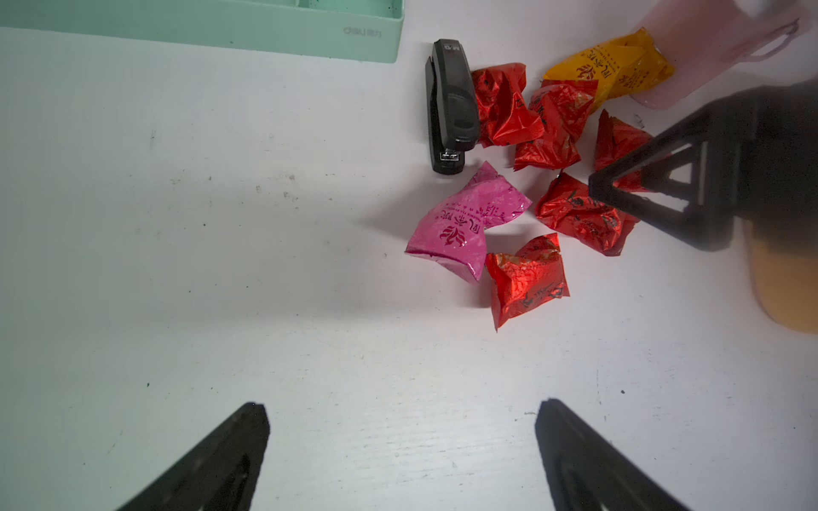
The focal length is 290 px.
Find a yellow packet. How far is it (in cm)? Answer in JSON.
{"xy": [626, 64], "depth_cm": 25.7}
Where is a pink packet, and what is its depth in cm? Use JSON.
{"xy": [447, 240], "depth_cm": 18.9}
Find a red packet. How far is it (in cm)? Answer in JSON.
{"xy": [569, 211], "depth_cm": 24.7}
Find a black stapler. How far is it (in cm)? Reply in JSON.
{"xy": [450, 87], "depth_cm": 23.1}
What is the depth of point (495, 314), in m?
0.219
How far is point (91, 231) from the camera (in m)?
0.208
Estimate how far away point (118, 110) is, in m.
0.225
